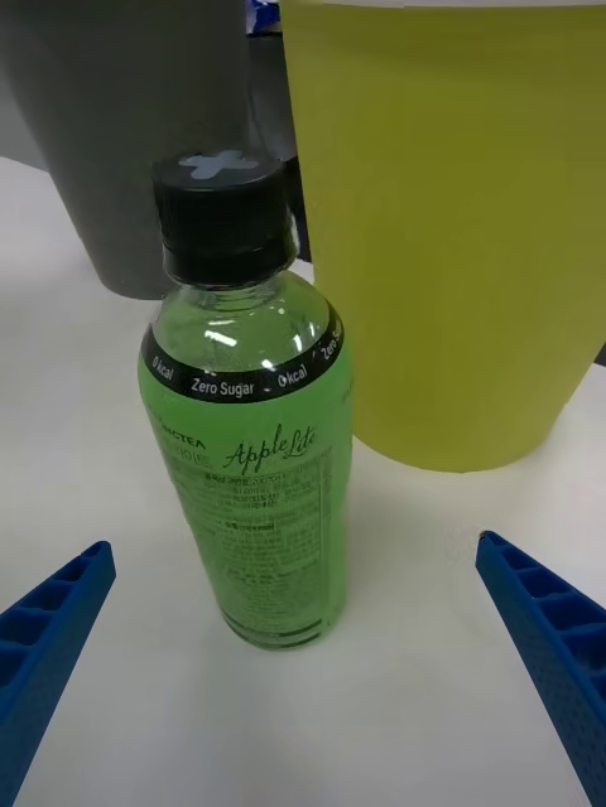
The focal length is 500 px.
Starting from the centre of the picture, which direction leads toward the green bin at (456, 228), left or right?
right
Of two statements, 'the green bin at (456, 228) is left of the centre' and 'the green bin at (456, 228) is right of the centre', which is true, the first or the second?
the second
